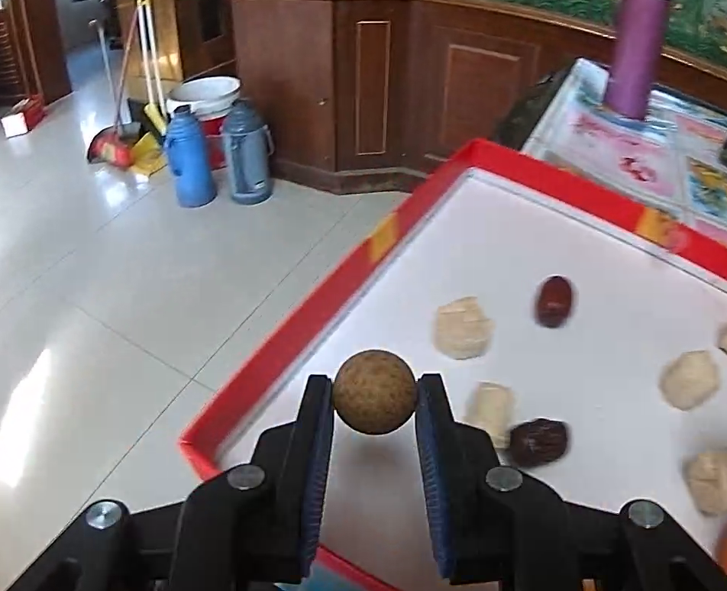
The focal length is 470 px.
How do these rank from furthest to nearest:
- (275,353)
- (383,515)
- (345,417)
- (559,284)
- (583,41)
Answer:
(583,41)
(559,284)
(275,353)
(383,515)
(345,417)

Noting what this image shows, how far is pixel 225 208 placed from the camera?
1631 mm

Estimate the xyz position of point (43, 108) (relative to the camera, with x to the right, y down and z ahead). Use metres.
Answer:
(-2.263, -1.280, 2.542)

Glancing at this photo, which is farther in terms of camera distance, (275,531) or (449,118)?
(449,118)

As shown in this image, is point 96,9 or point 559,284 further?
point 96,9

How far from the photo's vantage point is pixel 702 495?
140 millimetres

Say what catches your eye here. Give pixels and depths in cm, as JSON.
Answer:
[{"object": "tray", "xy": [320, 316], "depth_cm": 19.8}, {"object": "darker date", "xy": [538, 443], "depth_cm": 15.7}, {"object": "round tan fruit", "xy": [374, 403], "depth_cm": 11.2}]

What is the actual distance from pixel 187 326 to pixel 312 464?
4.059 ft

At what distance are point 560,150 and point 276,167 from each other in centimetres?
149.3

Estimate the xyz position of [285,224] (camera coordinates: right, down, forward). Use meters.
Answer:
(-0.265, -0.240, 1.564)

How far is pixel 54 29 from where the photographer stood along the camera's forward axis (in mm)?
2397

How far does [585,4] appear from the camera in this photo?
1064 millimetres

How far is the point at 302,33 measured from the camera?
1.316 m

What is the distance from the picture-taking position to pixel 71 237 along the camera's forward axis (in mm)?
1503

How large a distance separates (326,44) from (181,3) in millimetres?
781

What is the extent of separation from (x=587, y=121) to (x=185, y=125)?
1.350 m

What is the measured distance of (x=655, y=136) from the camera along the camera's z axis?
441 millimetres

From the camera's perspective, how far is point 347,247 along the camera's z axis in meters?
1.481
